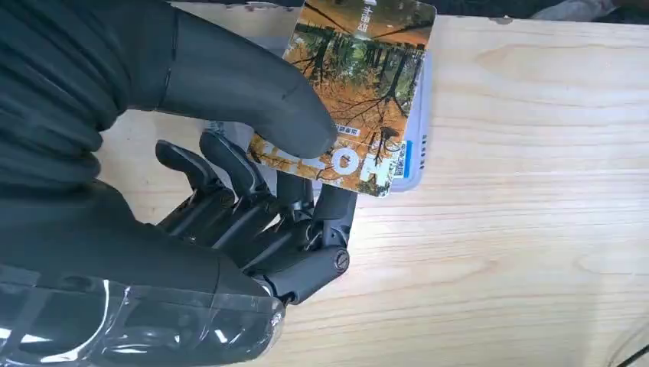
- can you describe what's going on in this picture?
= a black robotic hand is reaching in from the left with its thumb over a card printed with an autumn forest scene. behind the card is a pale plastic object sitting on a light wood-grain table. the right side of the table is mostly empty, apart from a bit of dark cable near the bottom corner.
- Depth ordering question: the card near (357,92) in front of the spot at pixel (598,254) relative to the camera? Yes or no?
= Yes
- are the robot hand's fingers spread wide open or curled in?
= curled in
